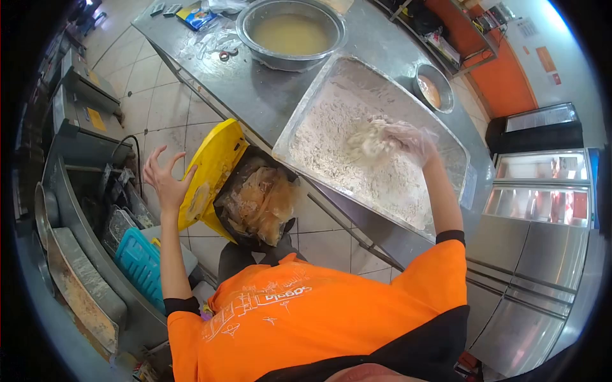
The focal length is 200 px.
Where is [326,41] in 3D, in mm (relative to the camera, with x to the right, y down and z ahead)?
(44, -484, 494)

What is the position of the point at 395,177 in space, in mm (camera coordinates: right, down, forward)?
(254, -44, 567)

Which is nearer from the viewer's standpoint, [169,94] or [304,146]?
[304,146]

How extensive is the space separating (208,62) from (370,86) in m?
0.491

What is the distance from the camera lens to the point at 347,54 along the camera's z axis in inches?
15.13

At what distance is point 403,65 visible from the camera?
0.596 meters

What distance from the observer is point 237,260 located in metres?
0.765

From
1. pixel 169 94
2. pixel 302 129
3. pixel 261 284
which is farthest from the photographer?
pixel 169 94

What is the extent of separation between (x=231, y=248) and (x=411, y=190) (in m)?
0.760

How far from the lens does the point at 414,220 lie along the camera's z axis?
566 millimetres

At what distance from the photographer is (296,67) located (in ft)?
1.477

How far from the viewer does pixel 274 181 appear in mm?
808

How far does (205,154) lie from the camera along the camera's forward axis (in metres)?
0.454

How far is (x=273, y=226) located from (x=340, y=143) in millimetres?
451

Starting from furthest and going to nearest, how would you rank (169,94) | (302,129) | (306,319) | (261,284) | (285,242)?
(169,94) → (285,242) → (302,129) → (261,284) → (306,319)

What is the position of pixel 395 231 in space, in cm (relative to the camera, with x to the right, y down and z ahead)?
(26.9, 12.8, 59.0)

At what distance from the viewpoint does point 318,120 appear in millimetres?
498

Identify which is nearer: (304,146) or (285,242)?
(304,146)

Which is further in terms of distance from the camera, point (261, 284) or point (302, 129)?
point (302, 129)

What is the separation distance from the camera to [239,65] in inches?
18.28

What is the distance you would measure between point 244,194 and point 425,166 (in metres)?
0.681

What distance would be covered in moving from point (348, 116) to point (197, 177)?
45.2 centimetres

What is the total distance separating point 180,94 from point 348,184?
137.4cm
